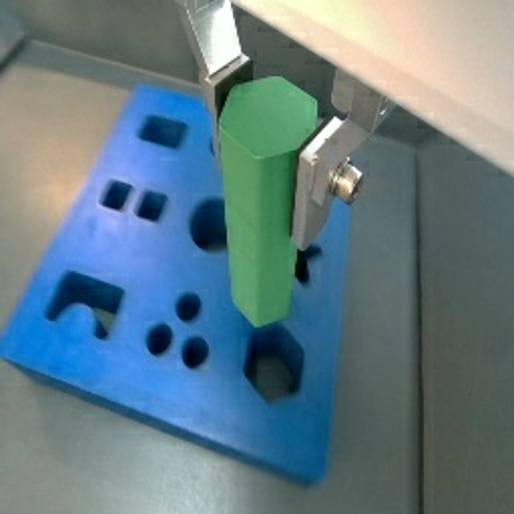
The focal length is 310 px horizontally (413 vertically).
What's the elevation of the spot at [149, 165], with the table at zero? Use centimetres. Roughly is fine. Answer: Its height is 5 centimetres.
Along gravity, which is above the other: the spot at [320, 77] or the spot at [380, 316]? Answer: It's the spot at [320, 77].
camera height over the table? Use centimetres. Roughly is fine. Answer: It's 26 centimetres up.
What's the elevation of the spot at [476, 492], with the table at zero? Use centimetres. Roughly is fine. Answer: Its height is 3 centimetres.
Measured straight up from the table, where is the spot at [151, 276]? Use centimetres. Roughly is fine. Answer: It's 5 centimetres up.
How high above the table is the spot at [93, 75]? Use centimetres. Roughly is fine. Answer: It's 0 centimetres up.
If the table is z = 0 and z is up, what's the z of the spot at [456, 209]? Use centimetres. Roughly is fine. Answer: It's 4 centimetres up.
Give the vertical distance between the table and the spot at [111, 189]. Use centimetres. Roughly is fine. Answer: Its height is 5 centimetres.
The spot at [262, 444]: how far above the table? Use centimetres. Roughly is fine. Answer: It's 5 centimetres up.
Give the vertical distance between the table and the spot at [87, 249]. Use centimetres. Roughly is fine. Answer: Its height is 5 centimetres.
